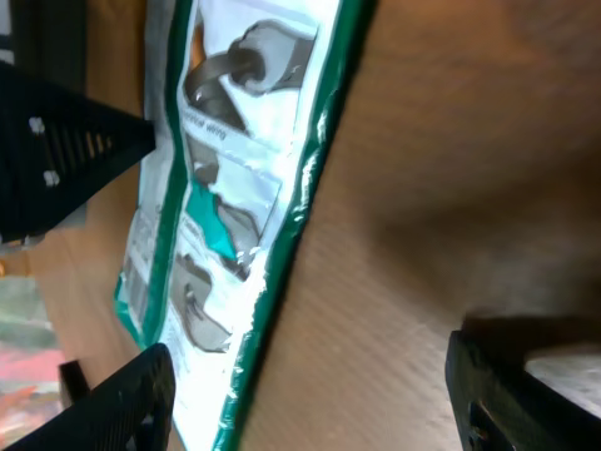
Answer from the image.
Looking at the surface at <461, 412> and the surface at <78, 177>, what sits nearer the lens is the surface at <461, 412>.
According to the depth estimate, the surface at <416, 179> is 10.0 centimeters from the camera.
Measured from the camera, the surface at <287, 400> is 15.5 centimeters away.
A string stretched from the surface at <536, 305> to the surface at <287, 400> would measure 10.3 centimeters.
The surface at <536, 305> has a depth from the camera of 8.2 centimeters.
